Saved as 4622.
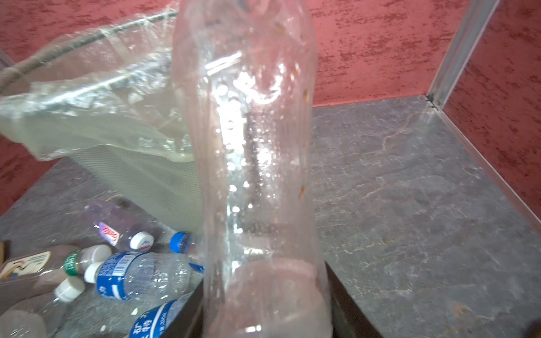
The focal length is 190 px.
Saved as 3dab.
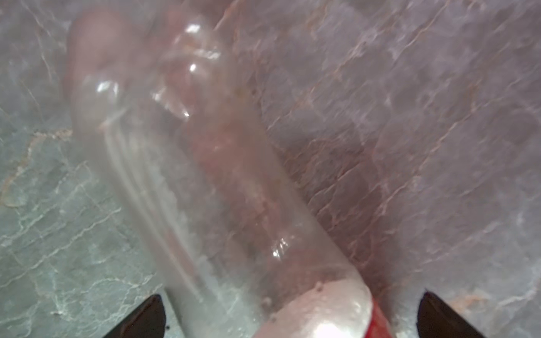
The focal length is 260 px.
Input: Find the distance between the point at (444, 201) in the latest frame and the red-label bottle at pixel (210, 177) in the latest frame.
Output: 11.3cm
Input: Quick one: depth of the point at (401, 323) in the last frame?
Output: 11.9cm
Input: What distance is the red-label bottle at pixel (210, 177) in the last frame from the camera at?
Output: 12.9cm
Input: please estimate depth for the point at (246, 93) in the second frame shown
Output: 13.1cm
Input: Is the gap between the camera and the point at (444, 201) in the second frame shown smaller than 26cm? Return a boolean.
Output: true
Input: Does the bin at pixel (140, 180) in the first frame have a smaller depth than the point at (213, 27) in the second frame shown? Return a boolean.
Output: false
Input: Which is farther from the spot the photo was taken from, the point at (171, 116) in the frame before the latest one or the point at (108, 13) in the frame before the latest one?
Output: the point at (108, 13) in the frame before the latest one
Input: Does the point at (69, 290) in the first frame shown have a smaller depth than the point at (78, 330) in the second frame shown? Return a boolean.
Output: false
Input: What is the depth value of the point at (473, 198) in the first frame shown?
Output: 31.7cm
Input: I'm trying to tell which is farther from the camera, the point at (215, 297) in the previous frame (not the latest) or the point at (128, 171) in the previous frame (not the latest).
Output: the point at (128, 171) in the previous frame (not the latest)
